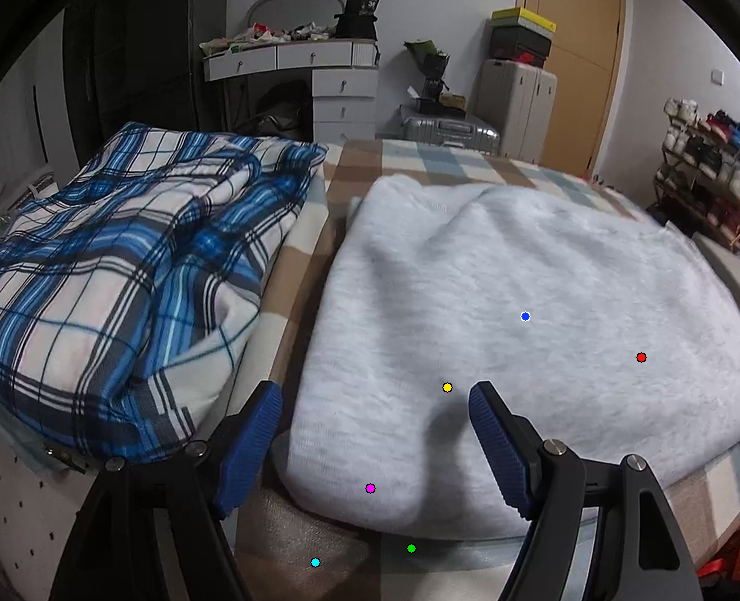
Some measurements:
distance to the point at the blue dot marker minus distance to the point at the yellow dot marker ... 3.5 cm
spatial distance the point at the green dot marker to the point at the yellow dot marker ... 7.7 cm
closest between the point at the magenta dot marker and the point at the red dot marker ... the point at the magenta dot marker
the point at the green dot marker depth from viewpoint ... 10.4 cm
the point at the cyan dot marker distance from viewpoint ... 9.6 cm
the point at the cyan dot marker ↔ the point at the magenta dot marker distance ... 4.7 cm
